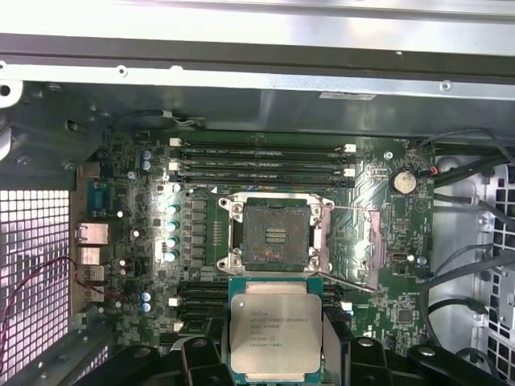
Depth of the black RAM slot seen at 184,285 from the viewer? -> About 28.5 cm.
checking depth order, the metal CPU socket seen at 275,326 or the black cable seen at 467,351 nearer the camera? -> The metal CPU socket.
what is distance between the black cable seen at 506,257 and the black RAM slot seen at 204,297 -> About 23.6 cm.
